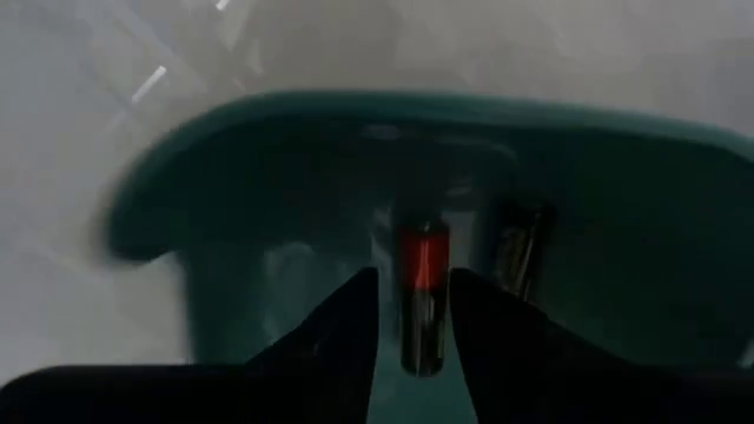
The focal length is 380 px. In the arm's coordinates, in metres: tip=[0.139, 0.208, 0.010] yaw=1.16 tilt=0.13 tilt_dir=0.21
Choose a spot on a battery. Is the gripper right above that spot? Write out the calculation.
Battery: pixel (423, 296)
Spot straight below the gripper: (416, 273)
Offset right in the picture ≈ 0.003 m
Offset up in the picture ≈ -0.006 m
Picture right, in the arm's axes = (cos(yaw), sin(yaw)) = (cos(1.16), sin(1.16)) = (0.399, 0.917)
Picture up, in the arm's axes = (-sin(yaw), cos(yaw)) = (-0.917, 0.399)
Move = offset right × picture right + offset up × picture up = 0.003 × (0.399, 0.917) + (-0.006) × (-0.917, 0.399) = (0.007, 0.000) m
New position = tip + move = (0.139, 0.208) + (0.007, 0.000) = (0.146, 0.208) m
Length of the move = √(0.007² + 0.000²) = 0.007 m
Lined up (within 0.02 m)? 0.007 < 0.02, so yes
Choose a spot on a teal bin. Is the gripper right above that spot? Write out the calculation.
Teal bin: pixel (237, 178)
Spot straight below the gripper: (416, 273)
Offset right in the picture ≈ -0.049 m
Offset up in the picture ≈ 0.025 m
Picture right, in the arm's axes = (cos(yaw), sin(yaw)) = (cos(1.16), sin(1.16)) = (0.399, 0.917)
Picture up, in the arm's axes = (-sin(yaw), cos(yaw)) = (-0.917, 0.399)
Move = offset right × picture right + offset up × picture up = -0.049 × (0.399, 0.917) + 0.025 × (-0.917, 0.399) = (-0.042, -0.035) m
New position = tip + move = (0.139, 0.208) + (-0.042, -0.035) = (0.097, 0.173) m
Length of the move = √((-0.042)² + (-0.035)²) = 0.055 m
Lined up (within 0.02 m)? 0.055 ≥ 0.02, so no
